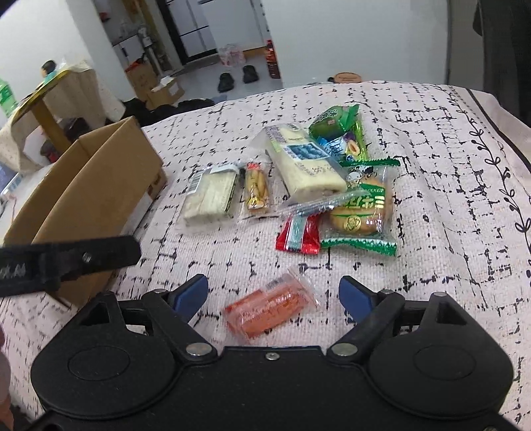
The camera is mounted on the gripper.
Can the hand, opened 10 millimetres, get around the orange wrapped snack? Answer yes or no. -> no
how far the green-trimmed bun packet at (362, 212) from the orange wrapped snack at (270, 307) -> 90 millimetres
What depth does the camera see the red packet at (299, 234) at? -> 186 millimetres
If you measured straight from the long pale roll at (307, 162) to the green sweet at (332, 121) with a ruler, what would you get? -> 70 millimetres
